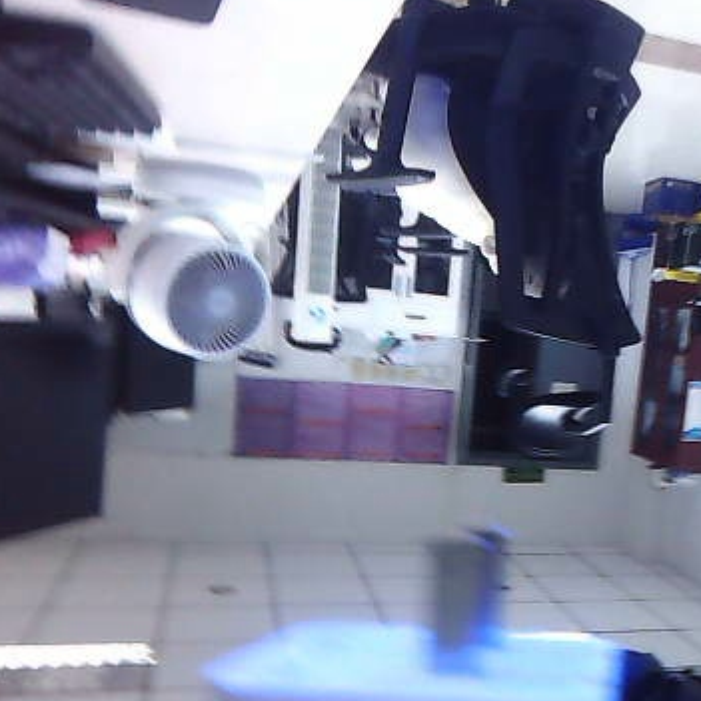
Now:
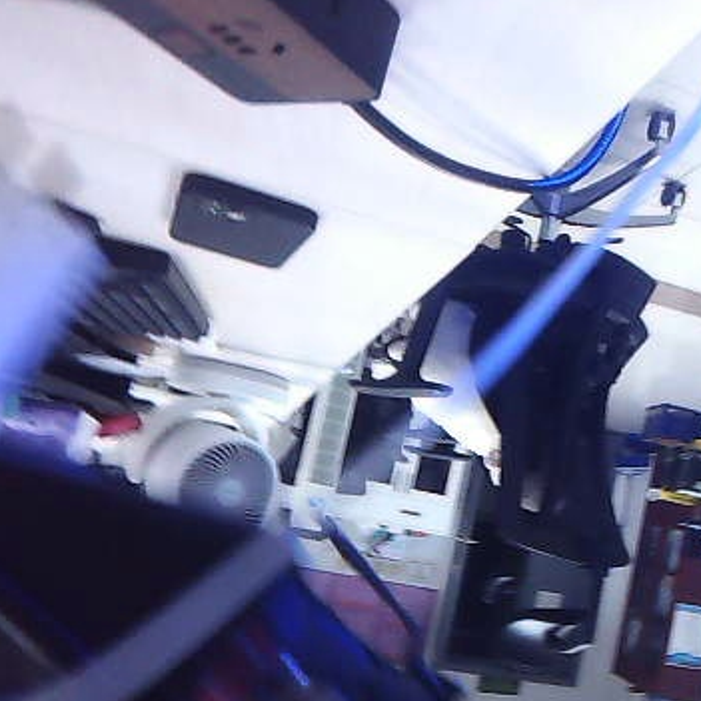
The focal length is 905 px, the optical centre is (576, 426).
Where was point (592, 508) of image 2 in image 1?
[597, 287]
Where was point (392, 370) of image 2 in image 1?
[370, 160]
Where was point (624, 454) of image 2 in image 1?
[625, 236]
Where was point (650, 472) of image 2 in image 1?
[652, 252]
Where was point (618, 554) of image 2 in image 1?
[629, 332]
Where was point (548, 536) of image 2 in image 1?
[554, 320]
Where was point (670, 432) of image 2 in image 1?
[670, 207]
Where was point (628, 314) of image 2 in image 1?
[617, 70]
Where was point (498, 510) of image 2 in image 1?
[500, 300]
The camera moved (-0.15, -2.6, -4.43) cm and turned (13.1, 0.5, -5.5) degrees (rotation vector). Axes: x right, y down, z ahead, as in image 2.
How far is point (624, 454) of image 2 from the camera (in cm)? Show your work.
Match in image 1: (625, 236)
Lens distortion: small
With the camera's turn undone = (625, 236) rotated by (-13.1, -0.5, 5.5) degrees = (624, 450)
Parallax in y = 450 - 454 = -4 px, too small to triangulate
Depth by eye ≈ 616.4 cm
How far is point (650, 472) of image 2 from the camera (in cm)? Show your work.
Match in image 1: (652, 252)
Lens distortion: small
With the camera's turn undone = (652, 252) rotated by (-13.1, -0.5, 5.5) degrees = (649, 468)
Parallax in y = 468 - 472 = -4 px, too small to triangulate
Depth by eye ≈ 607.5 cm
